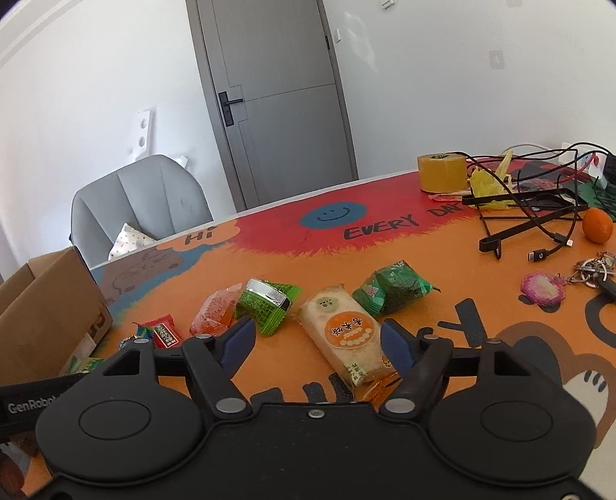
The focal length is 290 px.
<question>Estimate the distance that separates the surface at x=267, y=270 and the surface at x=289, y=161. (Unit: metres) Answer in a sentence.</question>
<answer>I get 1.601m.</answer>
<question>Estimate the distance that separates the surface at x=361, y=261 and the surface at x=401, y=87. (Unit: metres) Answer in a sentence.</question>
<answer>I get 1.054m.</answer>
<question>Estimate the distance that separates the surface at x=482, y=100 and the surface at x=536, y=131. (Unit: metres) Answer in a sentence.</question>
<answer>I get 0.205m.</answer>
